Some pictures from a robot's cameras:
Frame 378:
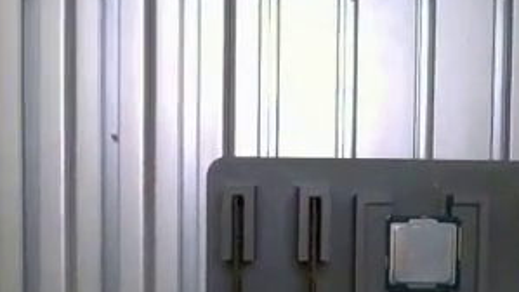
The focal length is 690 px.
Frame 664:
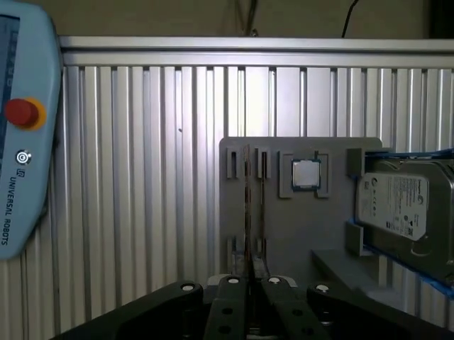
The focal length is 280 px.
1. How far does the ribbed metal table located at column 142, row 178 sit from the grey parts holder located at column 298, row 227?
The distance from the grey parts holder located at column 298, row 227 to the ribbed metal table located at column 142, row 178 is 20.5 centimeters.
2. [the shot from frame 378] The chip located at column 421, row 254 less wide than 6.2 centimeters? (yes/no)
Yes.
